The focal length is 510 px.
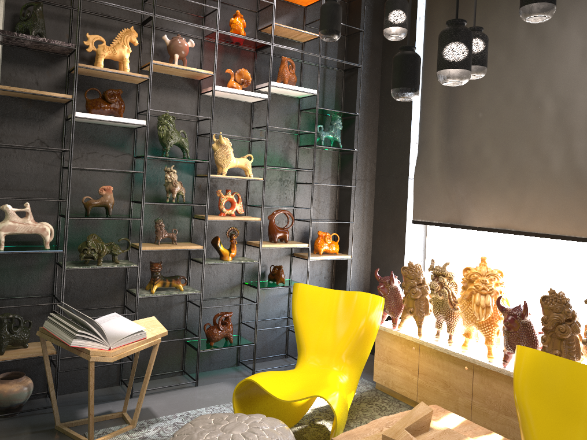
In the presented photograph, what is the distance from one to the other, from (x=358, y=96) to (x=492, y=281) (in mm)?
2311

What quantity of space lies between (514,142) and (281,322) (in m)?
2.51

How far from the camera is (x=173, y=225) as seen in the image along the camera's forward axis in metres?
4.08

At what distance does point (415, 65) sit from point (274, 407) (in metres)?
2.33

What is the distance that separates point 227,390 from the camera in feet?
13.0

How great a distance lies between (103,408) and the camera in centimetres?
355

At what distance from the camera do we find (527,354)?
2.32 metres

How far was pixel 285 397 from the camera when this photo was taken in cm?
298

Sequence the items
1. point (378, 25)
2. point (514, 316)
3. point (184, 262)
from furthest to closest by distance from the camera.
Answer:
1. point (378, 25)
2. point (184, 262)
3. point (514, 316)

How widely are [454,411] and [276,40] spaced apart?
3268 mm

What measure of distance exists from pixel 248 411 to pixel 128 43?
8.59ft

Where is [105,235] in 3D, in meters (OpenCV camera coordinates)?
(-1.38, 0.11, 3.79)

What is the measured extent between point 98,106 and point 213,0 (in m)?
1.38

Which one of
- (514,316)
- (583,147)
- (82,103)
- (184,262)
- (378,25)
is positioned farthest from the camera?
(378,25)

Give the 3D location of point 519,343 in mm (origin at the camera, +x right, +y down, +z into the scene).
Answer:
(1322, 721, 3051)

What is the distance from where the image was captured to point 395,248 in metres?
4.78

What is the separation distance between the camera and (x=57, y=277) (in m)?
3.62

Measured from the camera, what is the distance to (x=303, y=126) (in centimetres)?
471

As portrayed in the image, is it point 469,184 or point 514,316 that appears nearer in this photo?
point 514,316

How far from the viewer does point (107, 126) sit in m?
3.72

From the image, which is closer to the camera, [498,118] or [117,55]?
[117,55]

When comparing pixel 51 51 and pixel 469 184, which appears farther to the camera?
pixel 469 184

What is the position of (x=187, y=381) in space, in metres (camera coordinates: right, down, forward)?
(-0.83, 1.26, 4.10)
